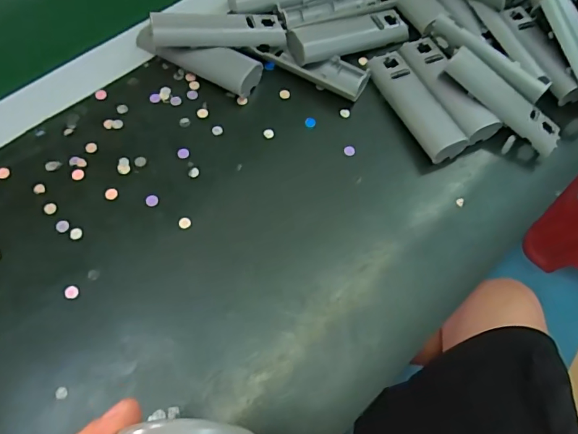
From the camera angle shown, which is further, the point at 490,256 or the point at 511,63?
the point at 511,63

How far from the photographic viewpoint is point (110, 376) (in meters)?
0.265

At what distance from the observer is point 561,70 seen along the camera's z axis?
0.366 metres

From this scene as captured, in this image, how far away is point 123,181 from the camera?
32.1 centimetres

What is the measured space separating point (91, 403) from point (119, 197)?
0.440 ft

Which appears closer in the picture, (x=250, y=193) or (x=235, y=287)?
(x=235, y=287)

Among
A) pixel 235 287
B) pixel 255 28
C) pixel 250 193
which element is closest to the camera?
pixel 235 287

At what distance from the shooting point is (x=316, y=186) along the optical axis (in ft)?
1.081

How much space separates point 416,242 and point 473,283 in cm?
5.0

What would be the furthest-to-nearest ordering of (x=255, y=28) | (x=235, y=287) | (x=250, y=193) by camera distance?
(x=255, y=28)
(x=250, y=193)
(x=235, y=287)

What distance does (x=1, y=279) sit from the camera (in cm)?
28.6

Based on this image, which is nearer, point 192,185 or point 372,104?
point 192,185

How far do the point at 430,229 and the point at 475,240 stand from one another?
0.112ft

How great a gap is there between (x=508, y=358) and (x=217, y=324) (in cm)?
39.0

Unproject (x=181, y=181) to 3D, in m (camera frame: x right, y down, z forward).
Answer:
(-0.077, -0.025, 0.322)

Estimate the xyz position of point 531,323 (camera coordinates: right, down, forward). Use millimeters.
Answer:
(311, 136, 571)

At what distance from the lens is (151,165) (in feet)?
1.072

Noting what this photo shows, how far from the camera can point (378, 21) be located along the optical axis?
385mm

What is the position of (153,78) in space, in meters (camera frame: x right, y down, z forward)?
(-0.108, -0.111, 0.361)

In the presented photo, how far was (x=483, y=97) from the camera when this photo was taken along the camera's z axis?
344 mm

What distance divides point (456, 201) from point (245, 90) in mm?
184

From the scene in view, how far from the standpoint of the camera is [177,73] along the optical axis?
1.196 feet

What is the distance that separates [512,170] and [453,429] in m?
0.349
